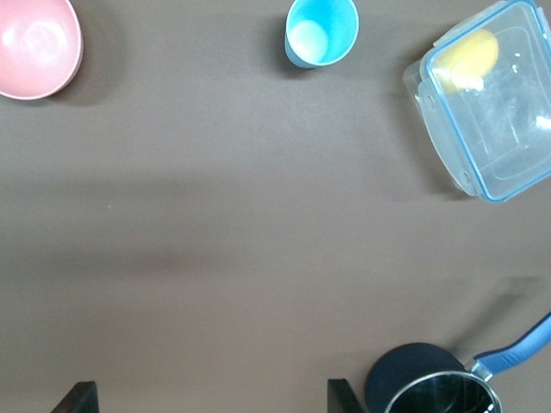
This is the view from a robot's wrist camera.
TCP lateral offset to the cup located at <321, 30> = Right: 11.2 centimetres.
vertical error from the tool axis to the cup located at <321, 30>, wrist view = Up: 27.8 centimetres.
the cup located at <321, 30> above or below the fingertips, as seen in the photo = Above.
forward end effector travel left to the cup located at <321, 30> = 33.4 centimetres.
